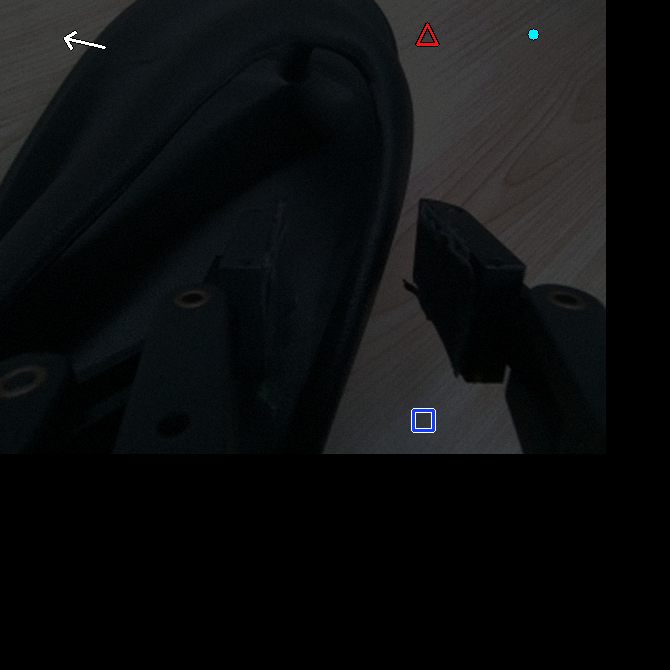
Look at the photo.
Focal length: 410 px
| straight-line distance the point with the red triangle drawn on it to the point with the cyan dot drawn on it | 6.3 centimetres |
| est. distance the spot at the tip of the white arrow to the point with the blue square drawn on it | 19.5 centimetres |
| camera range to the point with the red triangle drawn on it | 19.9 centimetres |
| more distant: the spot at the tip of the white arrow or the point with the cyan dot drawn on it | the point with the cyan dot drawn on it |
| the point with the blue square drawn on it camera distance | 13.6 centimetres |
